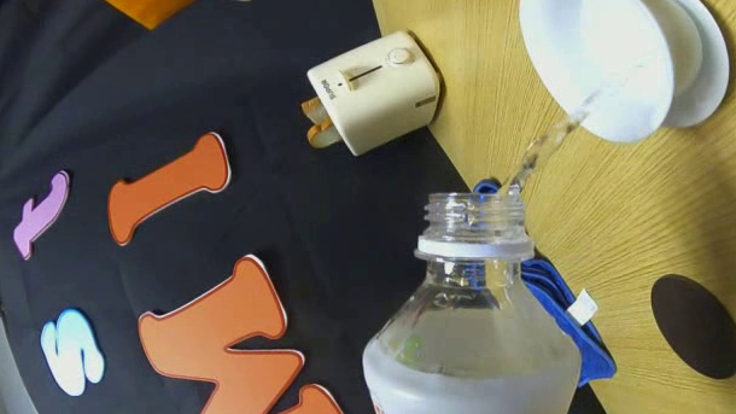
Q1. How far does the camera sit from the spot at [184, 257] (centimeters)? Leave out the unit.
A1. 64.9

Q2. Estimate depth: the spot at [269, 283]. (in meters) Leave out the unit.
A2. 0.609

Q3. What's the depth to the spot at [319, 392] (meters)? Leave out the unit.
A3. 0.529

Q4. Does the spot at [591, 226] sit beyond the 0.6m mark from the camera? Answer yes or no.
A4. No.

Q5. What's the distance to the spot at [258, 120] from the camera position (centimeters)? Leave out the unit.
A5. 71.9

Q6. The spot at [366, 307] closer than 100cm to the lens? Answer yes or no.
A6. Yes.

